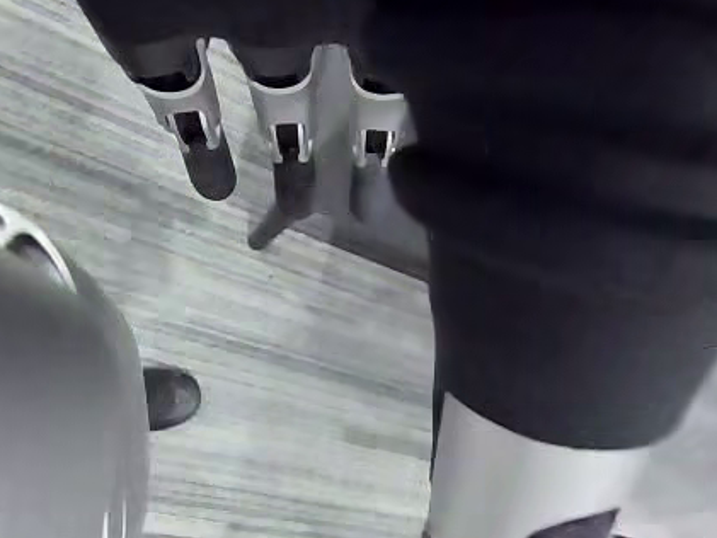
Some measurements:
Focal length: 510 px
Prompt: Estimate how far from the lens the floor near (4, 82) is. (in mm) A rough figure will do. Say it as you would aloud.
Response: five hundred sixty-nine millimetres

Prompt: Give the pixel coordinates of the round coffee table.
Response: no round coffee table visible

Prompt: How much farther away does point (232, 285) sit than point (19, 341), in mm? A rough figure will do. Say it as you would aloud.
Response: five hundred eight millimetres

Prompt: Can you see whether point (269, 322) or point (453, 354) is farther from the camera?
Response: point (269, 322)

